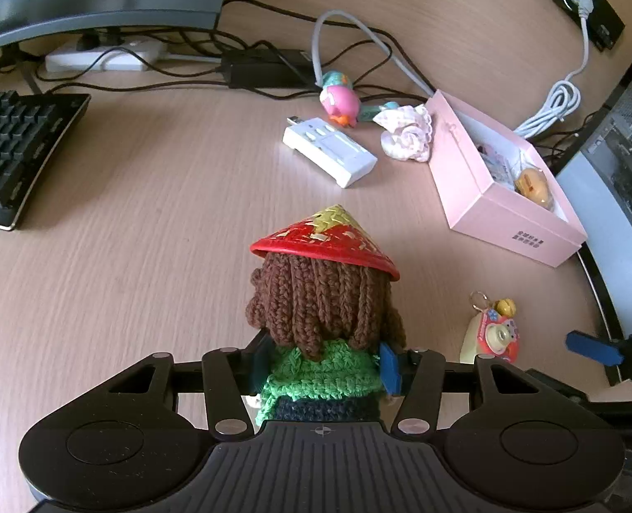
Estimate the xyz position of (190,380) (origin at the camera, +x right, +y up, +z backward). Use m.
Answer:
(-0.039, -0.038, -0.085)

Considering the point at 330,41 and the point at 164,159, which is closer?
the point at 164,159

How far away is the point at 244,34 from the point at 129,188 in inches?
10.76

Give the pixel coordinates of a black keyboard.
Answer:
(23, 142)

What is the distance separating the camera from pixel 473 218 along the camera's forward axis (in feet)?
0.849

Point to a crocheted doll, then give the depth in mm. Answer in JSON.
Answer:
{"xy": [325, 316], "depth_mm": 116}

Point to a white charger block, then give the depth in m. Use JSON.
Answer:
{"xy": [329, 151], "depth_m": 0.256}

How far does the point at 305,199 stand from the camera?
239 millimetres

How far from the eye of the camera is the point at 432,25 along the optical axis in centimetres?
30.4

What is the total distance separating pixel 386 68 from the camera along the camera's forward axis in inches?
14.29

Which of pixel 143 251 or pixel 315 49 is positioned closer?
pixel 143 251

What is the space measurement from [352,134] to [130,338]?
28.8cm

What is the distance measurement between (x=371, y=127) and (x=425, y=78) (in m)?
0.127

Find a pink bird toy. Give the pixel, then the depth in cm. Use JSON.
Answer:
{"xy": [340, 101], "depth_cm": 29.8}

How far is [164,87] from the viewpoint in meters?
0.278

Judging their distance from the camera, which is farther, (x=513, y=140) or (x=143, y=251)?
(x=513, y=140)

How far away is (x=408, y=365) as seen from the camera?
0.097m

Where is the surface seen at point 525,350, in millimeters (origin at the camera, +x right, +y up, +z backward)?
(189, -84, -223)

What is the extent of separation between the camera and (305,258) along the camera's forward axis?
0.413 ft

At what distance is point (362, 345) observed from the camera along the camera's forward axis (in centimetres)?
11.4

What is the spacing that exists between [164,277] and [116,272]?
0.105ft

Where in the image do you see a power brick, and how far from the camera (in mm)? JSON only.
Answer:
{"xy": [263, 68], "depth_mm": 302}
